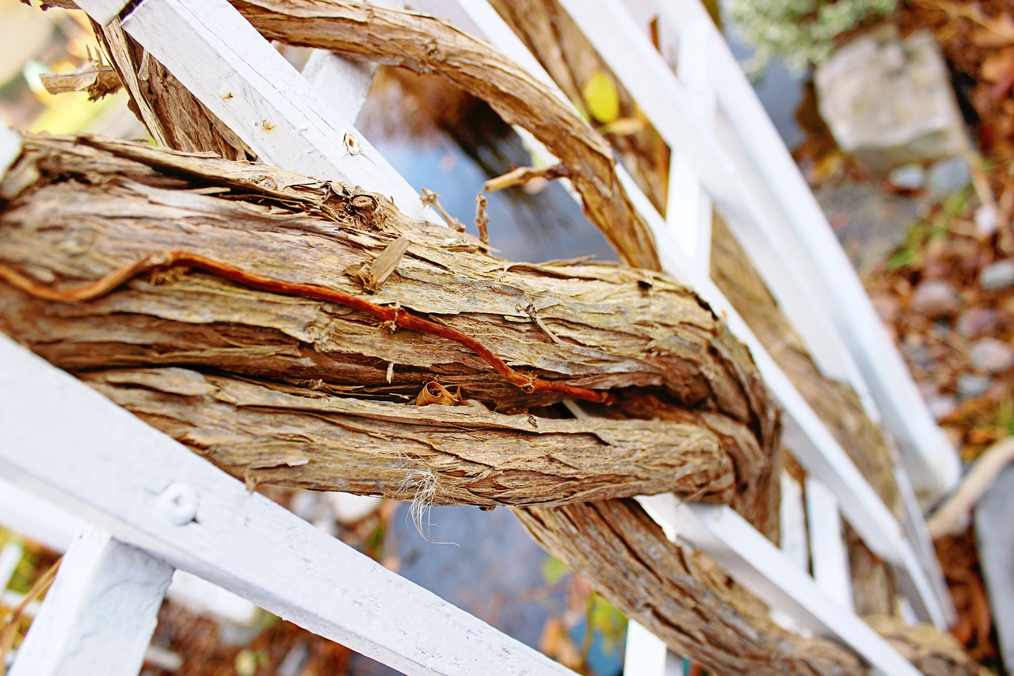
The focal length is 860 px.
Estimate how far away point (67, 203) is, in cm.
44.3
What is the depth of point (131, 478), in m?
0.436
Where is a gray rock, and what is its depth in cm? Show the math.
Pixel: (890, 101)
Opposite edges: (832, 56), (962, 154)
Size in the image = sqrt((962 - 832)^2 + (154 - 56)^2) = 163 px
Actual size: about 32.8 cm
Distance = focal length * actual size / size in the image = 860 * 32.8 / 163 = 173.1 cm
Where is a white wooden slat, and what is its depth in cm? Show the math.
Pixel: (806, 430)
Opposite edges: (619, 174), (944, 625)
Size in the image = sqrt((944 - 619)^2 + (625 - 174)^2) = 556 px
Actual size: about 64.0 cm
Distance = focal length * actual size / size in the image = 860 * 64.0 / 556 = 99.0 cm
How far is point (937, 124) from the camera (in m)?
1.630
